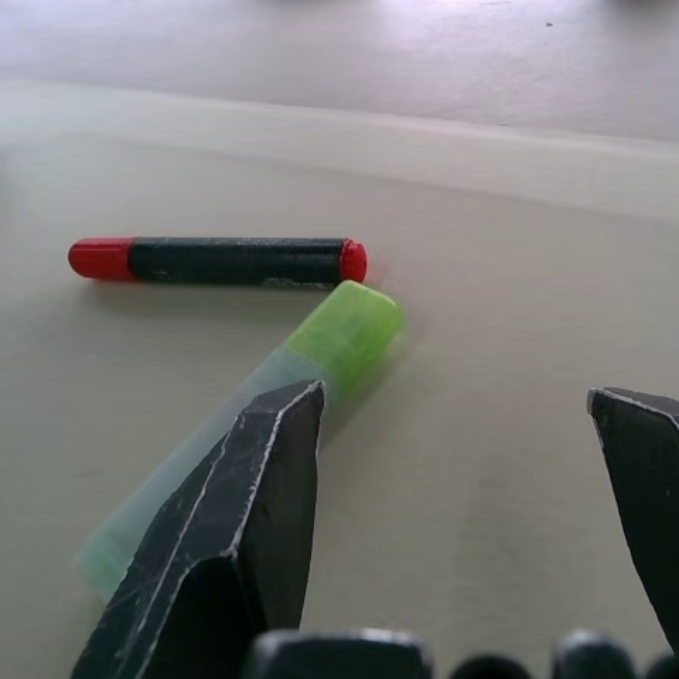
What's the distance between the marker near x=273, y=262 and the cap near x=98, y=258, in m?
Looks like 0.07 metres.

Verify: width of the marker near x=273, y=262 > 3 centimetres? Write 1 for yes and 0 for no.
0

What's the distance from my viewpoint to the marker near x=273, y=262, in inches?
I'd say 7 inches.

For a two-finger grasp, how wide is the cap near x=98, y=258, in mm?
I'd put it at 14 millimetres.

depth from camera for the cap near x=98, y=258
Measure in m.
Somewhere near 0.19 metres.

